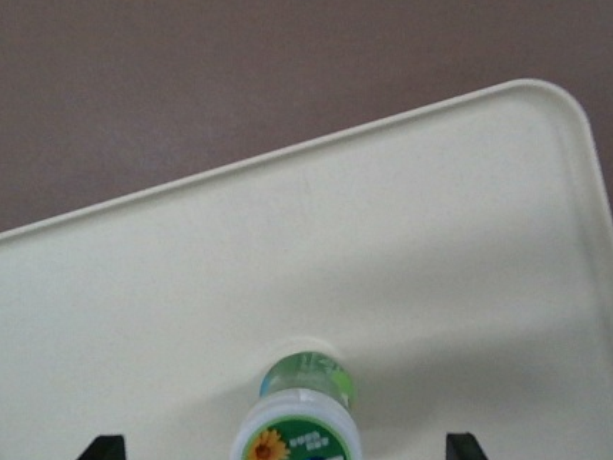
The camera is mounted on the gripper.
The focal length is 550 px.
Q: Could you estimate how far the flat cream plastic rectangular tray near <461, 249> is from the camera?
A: around 29.3 centimeters
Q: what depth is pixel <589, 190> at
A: around 28.4 centimeters
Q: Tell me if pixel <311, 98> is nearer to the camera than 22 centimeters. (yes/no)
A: no
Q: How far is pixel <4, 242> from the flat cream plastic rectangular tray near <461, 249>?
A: around 25.1 centimeters
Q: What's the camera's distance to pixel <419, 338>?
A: around 29.7 centimeters
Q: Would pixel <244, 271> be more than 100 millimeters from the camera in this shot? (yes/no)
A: yes
